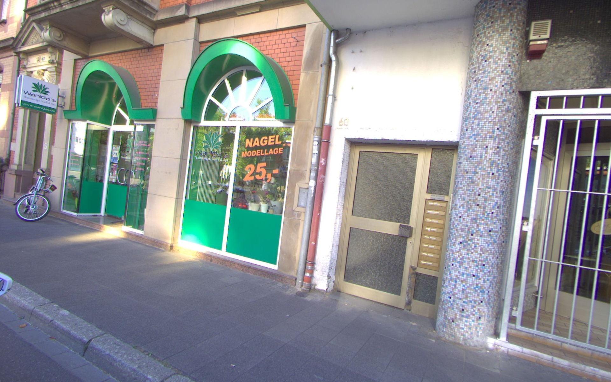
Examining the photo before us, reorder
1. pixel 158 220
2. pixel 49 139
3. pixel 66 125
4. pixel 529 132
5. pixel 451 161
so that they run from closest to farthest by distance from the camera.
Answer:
1. pixel 529 132
2. pixel 451 161
3. pixel 158 220
4. pixel 66 125
5. pixel 49 139

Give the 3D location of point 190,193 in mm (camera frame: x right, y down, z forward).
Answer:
(-2270, -117, 6117)

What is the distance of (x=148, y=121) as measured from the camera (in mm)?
6473

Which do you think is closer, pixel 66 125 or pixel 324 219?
pixel 324 219

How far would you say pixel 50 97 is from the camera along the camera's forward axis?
7.75 meters

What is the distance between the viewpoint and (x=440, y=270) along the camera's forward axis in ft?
13.5

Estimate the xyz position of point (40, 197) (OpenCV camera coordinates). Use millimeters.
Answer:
(-6149, -56, 7249)

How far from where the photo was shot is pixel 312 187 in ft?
15.2

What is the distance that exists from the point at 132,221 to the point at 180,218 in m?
1.63

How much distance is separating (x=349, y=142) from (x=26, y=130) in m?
10.1

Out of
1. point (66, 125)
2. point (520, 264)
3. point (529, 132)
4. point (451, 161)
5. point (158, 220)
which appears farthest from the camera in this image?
point (66, 125)

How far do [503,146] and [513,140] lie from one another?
0.17 meters

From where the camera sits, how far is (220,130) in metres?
6.61

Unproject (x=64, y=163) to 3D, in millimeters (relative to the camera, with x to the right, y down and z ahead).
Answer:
(-6145, -869, 7951)

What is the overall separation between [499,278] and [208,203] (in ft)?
17.0

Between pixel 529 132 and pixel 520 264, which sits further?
pixel 520 264

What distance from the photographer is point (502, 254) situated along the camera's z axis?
348 cm

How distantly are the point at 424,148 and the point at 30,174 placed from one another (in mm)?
11198

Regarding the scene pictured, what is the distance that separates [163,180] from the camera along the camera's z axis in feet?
20.0

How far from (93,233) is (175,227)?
222cm

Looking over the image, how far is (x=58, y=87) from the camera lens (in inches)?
321

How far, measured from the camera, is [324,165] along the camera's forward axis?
4.54 meters

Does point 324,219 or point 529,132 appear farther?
point 324,219
